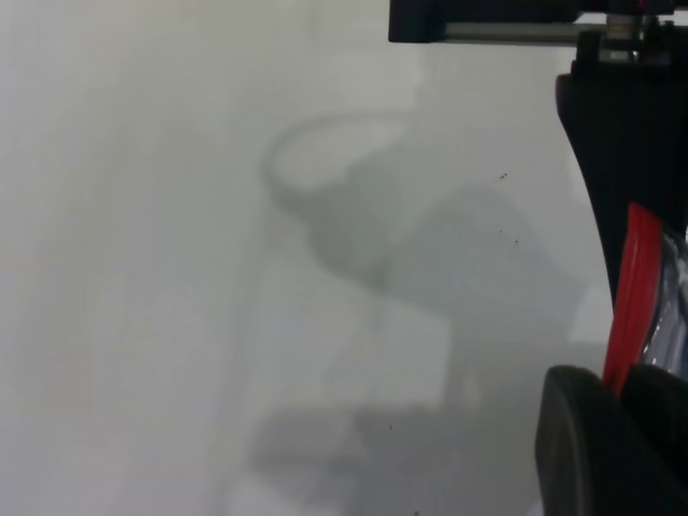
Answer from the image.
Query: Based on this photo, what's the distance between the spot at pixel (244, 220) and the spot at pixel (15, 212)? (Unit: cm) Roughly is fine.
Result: 10 cm
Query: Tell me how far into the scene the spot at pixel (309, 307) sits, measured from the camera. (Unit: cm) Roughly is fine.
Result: 28 cm
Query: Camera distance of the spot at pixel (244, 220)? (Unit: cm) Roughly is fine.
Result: 29 cm
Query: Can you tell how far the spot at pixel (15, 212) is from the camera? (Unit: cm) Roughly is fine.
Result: 30 cm
